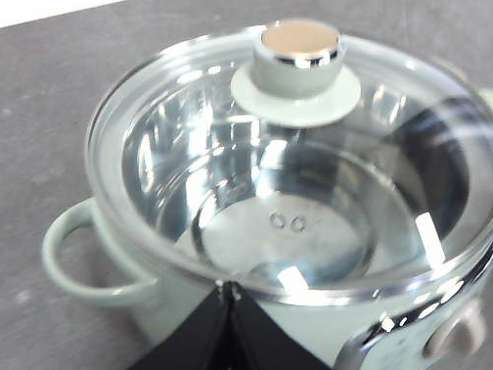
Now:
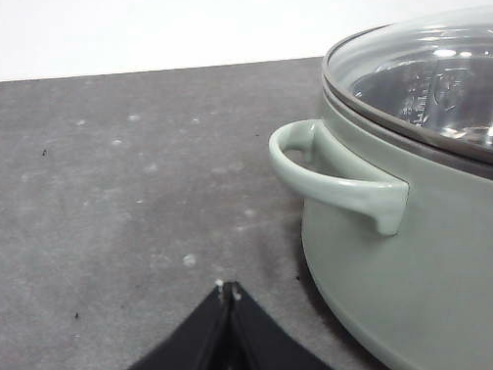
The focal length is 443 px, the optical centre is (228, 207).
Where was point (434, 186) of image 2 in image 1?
[173, 285]
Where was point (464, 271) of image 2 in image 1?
hidden
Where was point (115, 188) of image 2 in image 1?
out of view
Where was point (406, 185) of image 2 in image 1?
[156, 280]
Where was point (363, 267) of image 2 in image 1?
[152, 318]
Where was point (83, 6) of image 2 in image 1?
out of view
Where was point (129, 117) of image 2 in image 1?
out of view
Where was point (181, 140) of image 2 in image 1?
out of view
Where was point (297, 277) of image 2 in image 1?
hidden
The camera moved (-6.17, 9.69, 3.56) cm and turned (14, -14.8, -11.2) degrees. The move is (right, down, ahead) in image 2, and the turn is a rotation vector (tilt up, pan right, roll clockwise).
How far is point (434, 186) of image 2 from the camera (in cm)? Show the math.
In image 1: (173, 285)
Lens distortion: small
Corrected for the turn = (173, 285) rotated by (-14, 14.8, 11.2) degrees = (262, 402)
Shift in y = 402 - 186 = 216 px
Pixels from centre = 402 - 207 = 195 px
Depth = (focal length * move down - pixels from centre * move ahead) / shift = (443 * 9.69 - 195 * 3.56) / 216 = (4292.67 - 694.2) / 216 = 3598.47 / 216 = 16.7 cm
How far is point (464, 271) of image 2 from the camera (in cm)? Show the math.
In image 1: hidden, so can't triangulate
Depth by eye ~ 17.1 cm
